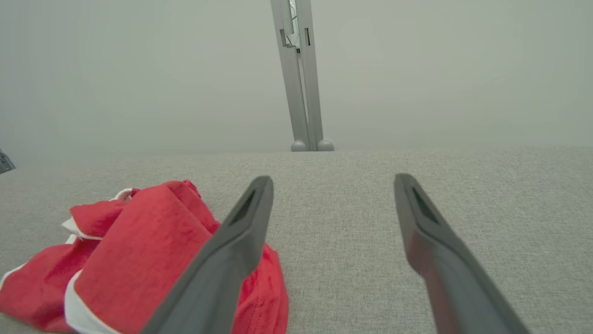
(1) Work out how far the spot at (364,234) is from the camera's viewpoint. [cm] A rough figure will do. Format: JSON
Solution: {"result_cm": 29}
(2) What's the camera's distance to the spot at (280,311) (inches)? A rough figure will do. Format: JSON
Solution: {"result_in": 9}
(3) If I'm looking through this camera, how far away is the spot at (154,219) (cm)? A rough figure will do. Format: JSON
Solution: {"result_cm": 21}
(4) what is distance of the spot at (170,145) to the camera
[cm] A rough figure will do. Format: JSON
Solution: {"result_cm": 85}
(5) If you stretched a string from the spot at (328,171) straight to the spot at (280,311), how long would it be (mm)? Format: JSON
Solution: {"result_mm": 205}
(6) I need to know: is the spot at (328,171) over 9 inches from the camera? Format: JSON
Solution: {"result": true}
